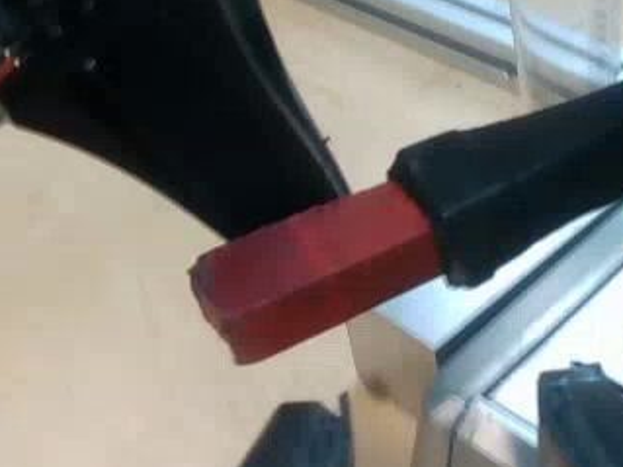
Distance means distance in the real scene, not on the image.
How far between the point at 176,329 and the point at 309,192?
260mm

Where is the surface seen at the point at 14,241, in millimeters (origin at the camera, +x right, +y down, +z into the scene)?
(-139, 3, 582)

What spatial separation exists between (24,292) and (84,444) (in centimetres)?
10.3

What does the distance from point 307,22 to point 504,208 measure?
0.433 meters

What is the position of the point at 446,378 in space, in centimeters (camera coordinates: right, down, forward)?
(4.5, 4.8, 39.6)

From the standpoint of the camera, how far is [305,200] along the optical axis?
0.267 meters

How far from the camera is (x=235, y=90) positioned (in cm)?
25.7

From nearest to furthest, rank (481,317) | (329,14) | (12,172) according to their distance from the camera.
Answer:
(481,317) < (12,172) < (329,14)

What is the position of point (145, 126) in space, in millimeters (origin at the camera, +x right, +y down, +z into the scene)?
(-35, -23, 259)

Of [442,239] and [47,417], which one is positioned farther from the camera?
[47,417]

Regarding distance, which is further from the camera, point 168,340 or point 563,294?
point 168,340

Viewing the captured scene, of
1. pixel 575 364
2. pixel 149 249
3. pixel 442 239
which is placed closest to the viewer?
pixel 442 239

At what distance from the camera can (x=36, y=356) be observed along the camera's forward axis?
1.699 feet

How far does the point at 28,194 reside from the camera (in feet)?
1.999

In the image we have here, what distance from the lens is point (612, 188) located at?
29.5 centimetres

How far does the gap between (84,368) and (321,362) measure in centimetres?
10.0

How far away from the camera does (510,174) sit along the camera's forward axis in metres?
0.280

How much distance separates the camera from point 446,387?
0.392 m

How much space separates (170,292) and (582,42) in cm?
21.0

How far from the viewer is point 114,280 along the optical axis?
1.796ft

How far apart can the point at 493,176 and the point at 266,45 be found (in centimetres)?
6.1

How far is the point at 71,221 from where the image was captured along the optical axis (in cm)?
58.6

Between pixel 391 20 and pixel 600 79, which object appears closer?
pixel 600 79
